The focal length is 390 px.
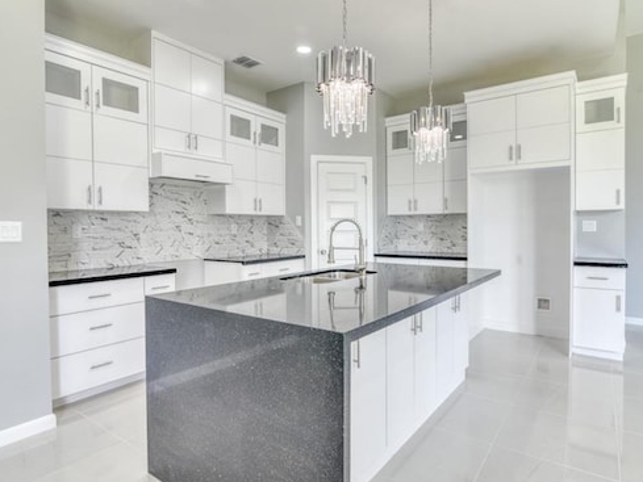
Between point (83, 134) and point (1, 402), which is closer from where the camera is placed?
point (1, 402)

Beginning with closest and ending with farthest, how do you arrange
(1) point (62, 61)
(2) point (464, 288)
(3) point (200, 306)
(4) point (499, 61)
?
(3) point (200, 306), (2) point (464, 288), (1) point (62, 61), (4) point (499, 61)

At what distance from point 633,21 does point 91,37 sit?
17.6 feet

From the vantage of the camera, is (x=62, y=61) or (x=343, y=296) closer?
(x=343, y=296)

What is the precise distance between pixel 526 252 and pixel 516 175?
87cm

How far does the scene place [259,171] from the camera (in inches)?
173

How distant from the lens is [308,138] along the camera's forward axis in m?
4.53

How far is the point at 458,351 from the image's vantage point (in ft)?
9.15

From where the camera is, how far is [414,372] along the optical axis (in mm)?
2133

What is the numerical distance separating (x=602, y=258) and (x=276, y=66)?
379cm

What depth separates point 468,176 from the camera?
4130 mm

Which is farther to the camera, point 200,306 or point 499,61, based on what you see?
point 499,61

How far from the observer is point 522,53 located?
12.4ft

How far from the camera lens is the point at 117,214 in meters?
3.44

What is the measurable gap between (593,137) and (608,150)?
0.57 feet

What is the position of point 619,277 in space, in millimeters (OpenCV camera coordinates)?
(2612, 319, 3356)

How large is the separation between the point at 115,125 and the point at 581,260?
4.20 meters

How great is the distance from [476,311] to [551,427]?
211 centimetres

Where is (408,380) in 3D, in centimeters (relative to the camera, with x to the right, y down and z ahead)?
(46, 73, 206)

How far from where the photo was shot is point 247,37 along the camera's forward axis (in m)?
3.44

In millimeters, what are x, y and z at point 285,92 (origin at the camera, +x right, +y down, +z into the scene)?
(-424, -1799, 4685)

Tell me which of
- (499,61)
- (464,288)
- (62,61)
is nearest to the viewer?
(464,288)

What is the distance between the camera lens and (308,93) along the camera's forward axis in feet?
14.8
